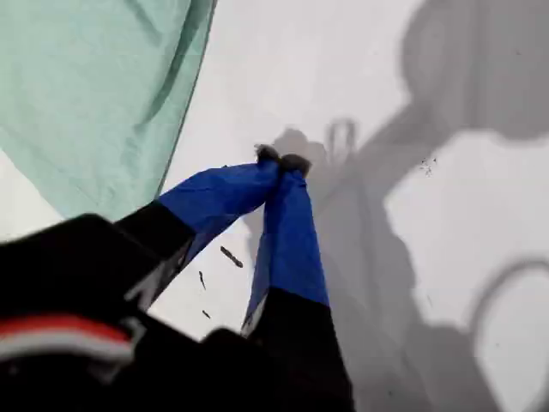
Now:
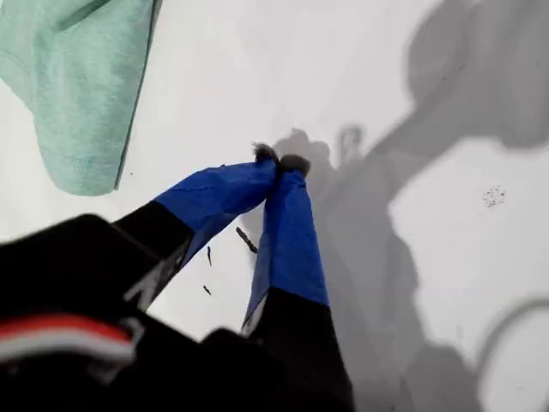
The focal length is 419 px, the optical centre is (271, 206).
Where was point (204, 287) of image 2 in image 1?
[203, 311]
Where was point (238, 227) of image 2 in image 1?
[222, 247]
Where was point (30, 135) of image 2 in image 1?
[34, 205]
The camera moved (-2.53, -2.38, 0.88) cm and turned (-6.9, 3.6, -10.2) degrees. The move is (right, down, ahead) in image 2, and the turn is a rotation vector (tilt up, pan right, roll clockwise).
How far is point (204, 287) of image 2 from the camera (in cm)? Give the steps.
Match in image 1: (203, 311)
Lens distortion: small
With the camera's turn undone = (203, 311) rotated by (6.9, -3.6, 10.2) degrees = (164, 244)
Parallax in y = 244 - 287 = -43 px
Pixels from centre = 244 - 206 = 38 px
Depth = (focal length * move down - pixels from centre * move ahead) / parallax = (419 * (-2.38) - 38 * 0.88) / (-43) = (-997.22 - 33.44) / (-43) = -1030.66 / (-43) = 24.0 cm
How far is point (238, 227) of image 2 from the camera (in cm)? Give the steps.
Match in image 1: (222, 247)
Lens distortion: small
With the camera's turn undone = (222, 247) rotated by (6.9, -3.6, 10.2) degrees = (193, 185)
Parallax in x = 193 - 238 = -45 px
Pixels from centre = 193 - 271 = -78 px
Depth = (focal length * move right - pixels from centre * move ahead) / parallax = (419 * (-2.53) - (-78) * 0.88) / (-45) = (-1060.07 - (-68.64)) / (-45) = -991.43 / (-45) = 22.0 cm
